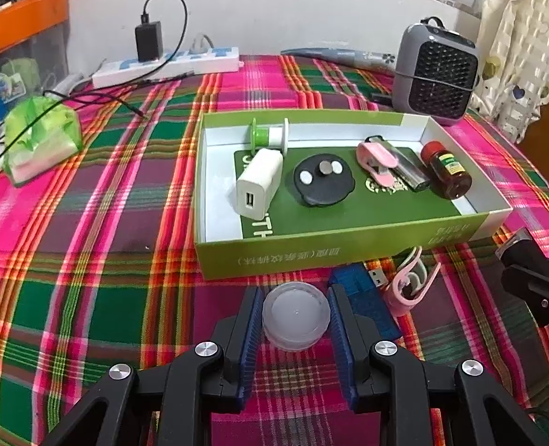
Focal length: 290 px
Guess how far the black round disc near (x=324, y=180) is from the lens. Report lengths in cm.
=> 20.8 cm
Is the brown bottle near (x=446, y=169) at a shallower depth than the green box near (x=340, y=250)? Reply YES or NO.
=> NO
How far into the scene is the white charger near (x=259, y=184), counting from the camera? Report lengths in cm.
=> 17.5 cm
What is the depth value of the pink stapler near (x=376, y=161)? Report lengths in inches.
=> 8.7 in
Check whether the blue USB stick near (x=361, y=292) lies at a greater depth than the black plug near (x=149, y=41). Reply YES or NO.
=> NO
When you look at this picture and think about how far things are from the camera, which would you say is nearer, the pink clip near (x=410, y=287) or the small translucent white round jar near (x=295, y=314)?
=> the small translucent white round jar
